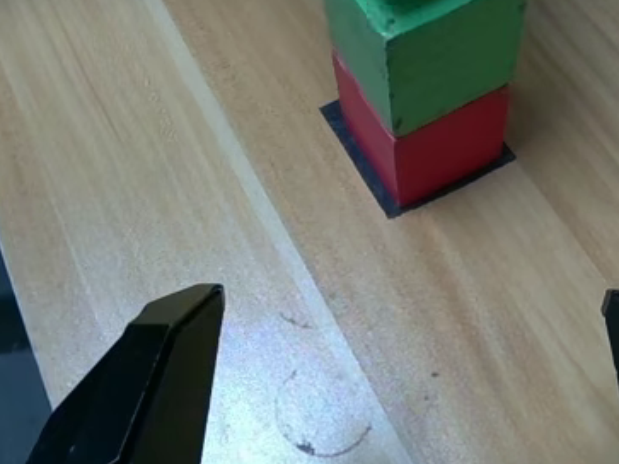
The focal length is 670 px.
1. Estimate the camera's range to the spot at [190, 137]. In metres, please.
0.256 metres
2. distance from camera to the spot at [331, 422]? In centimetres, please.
19.8 centimetres
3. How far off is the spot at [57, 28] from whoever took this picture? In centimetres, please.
29.3 centimetres
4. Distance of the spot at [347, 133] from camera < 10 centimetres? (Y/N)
N
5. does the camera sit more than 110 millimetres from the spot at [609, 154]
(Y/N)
Y
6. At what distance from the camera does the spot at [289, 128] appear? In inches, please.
9.9 inches
